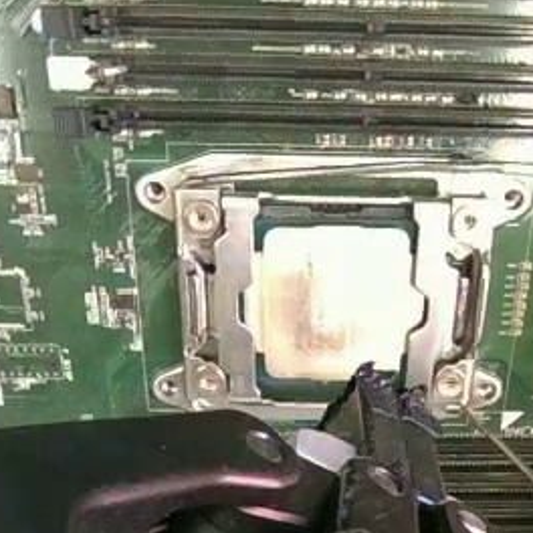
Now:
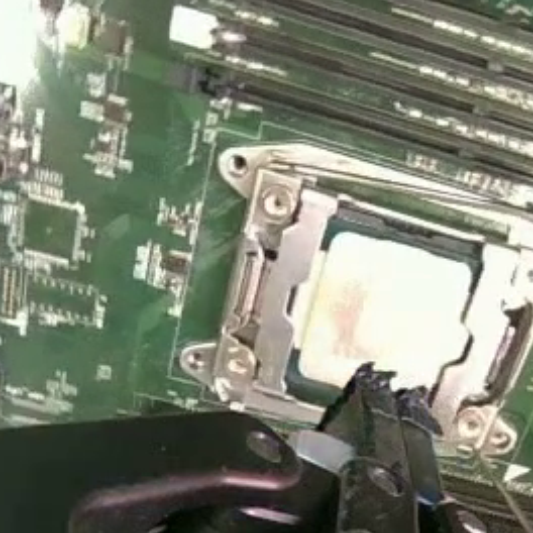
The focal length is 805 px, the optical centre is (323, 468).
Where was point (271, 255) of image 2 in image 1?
[210, 269]
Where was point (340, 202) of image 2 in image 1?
[261, 201]
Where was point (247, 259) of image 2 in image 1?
[188, 279]
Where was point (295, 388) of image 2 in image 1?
[269, 391]
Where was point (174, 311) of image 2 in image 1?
[136, 347]
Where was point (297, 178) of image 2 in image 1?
[215, 189]
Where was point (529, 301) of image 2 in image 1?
[475, 248]
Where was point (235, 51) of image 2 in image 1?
[119, 83]
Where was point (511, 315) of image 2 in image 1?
[460, 266]
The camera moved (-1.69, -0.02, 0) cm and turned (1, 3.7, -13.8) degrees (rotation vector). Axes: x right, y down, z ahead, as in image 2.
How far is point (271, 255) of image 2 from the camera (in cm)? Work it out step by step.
Match in image 1: (210, 269)
Lens distortion: small
With the camera's turn undone = (210, 269) rotated by (-1, -3.7, 13.8) degrees = (207, 254)
Disparity in x = 207 - 271 = -64 px
Pixels from centre = 207 - 323 = -116 px
Depth = (focal length * move right - pixels from centre * move ahead) / disparity = (805 * (-1.69) - (-116) * 0) / (-64) = (-1360.45 - 0) / (-64) = -1360.45 / (-64) = 21.3 cm
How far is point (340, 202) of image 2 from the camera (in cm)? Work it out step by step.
Match in image 1: (261, 201)
Lens distortion: small
With the camera's turn undone = (261, 201) rotated by (-1, -3.7, 13.8) degrees = (273, 202)
Disparity in x = 273 - 340 = -67 px
Pixels from centre = 273 - 323 = -50 px
Depth = (focal length * move right - pixels from centre * move ahead) / disparity = (805 * (-1.69) - (-50) * 0) / (-67) = (-1360.45 - 0) / (-67) = -1360.45 / (-67) = 20.3 cm
